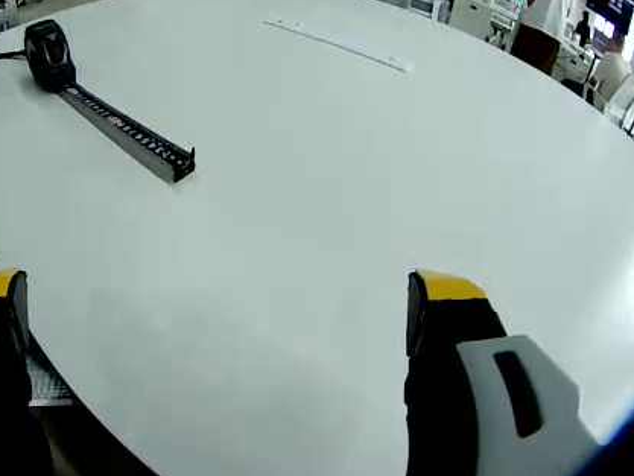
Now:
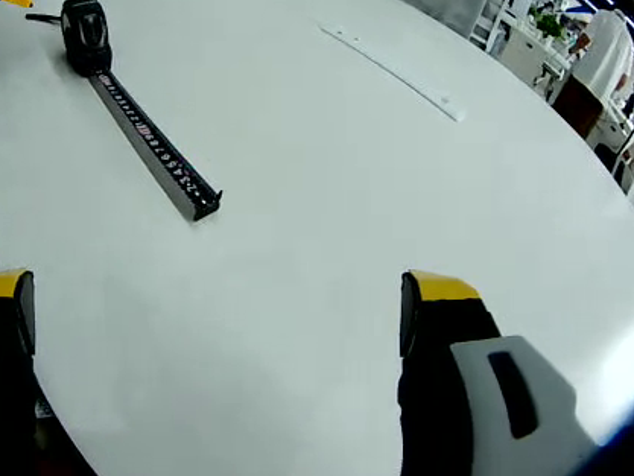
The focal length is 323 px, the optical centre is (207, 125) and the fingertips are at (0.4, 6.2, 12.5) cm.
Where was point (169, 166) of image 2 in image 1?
[143, 142]
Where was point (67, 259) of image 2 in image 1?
[60, 247]
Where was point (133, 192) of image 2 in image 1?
[113, 172]
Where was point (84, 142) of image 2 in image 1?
[62, 142]
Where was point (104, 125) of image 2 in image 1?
[77, 127]
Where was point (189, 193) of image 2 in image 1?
[165, 159]
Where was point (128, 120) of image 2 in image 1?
[99, 117]
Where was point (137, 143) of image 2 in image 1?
[111, 132]
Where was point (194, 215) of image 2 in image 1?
[173, 177]
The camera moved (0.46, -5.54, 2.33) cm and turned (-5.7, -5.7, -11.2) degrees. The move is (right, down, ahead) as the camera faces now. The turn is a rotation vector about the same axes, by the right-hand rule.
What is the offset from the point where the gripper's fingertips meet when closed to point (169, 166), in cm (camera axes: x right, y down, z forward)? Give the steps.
Match in image 1: (143, 142)
Lens distortion: small
With the camera's turn undone = (143, 142) rotated by (5.7, 5.7, 11.2) degrees = (177, 101)
Disparity in y = 101 − 166 = -65 px
Pixels from centre = 101 − 125 = -24 px
Depth = (focal length × move down − pixels from centre × move ahead) ÷ disparity = (323 × (-5.54) − (-24) × 2.33) ÷ (-65) = (-1789.42 − (-55.92)) ÷ (-65) = -1733.5 ÷ (-65) = 26.7 cm
Right of the camera = (x − centre x) × depth ÷ focal length = (169 − 207) × 26.7 ÷ 323 = -3.1 cm
Down from the camera = (y − centre y) × depth ÷ focal length = (166 − 125) × 26.7 ÷ 323 = 3.4 cm
From the fingertips = (right, down, depth) − fingertips = (-3.1, 3.4, 26.7) − (0.4, 6.2, 12.5) = (-3.5, -2.8, 14.2) cm
Would the fingertips close on that exact spot? no
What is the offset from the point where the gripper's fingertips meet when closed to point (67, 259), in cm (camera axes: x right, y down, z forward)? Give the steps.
Match in image 1: (60, 247)
Lens distortion: too large to triangulate
Depth by eye ≈ 20.9 cm
Right of the camera ≈ -10.4 cm
Down from the camera ≈ 9.9 cm
From the fingertips = (right, down, depth) − fingertips = (-10.4, 9.9, 20.9) − (0.4, 6.2, 12.5) = (-10.8, 3.7, 8.4) cm
Would the fingertips close on that exact spot? no
